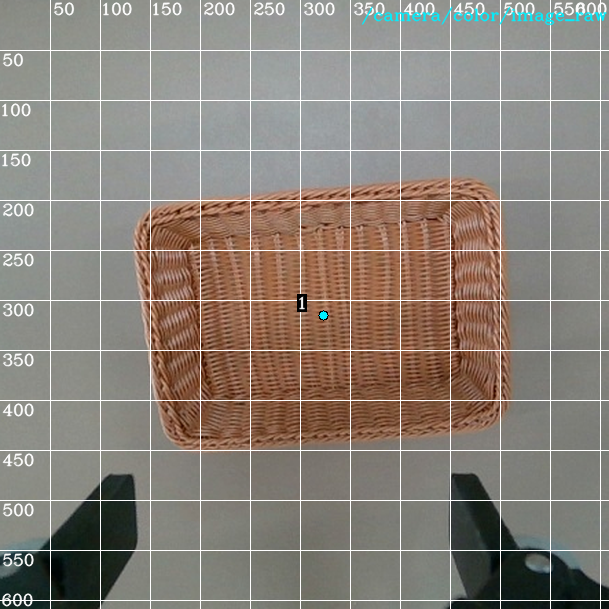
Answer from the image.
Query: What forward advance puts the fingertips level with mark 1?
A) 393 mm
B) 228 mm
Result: A
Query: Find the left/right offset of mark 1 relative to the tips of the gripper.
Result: Right 6 mm.
